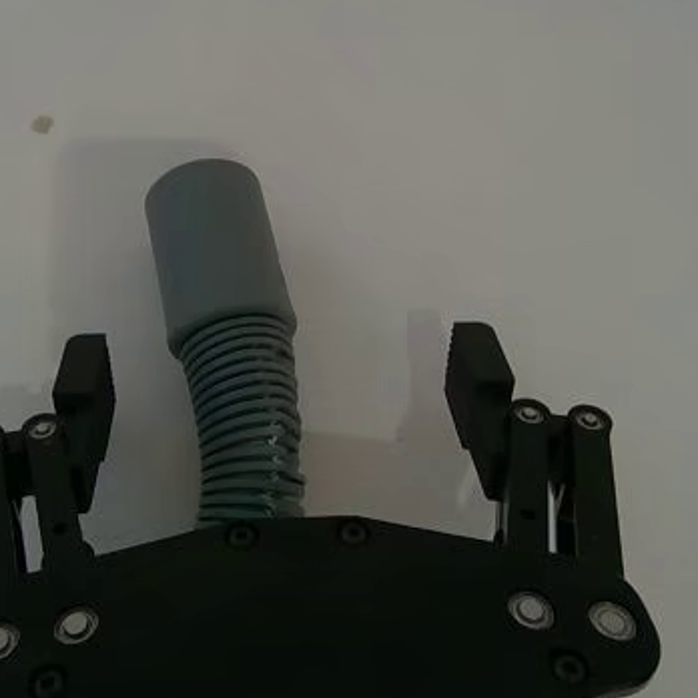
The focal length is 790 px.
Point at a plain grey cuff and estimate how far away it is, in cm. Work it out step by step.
Position in the image: (211, 243)
Opposite edges: (156, 263), (274, 239)
Span in the image = √((274 - 156)² + (263 - 239)²) = 120 px
Real span ≈ 2.5 cm
Distance from the camera = focal length · real span / span in the image = 790 · 2.5 / 120 = 16.5 cm
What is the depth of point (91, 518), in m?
0.162
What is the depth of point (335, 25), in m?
0.221
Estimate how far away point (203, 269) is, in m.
0.153
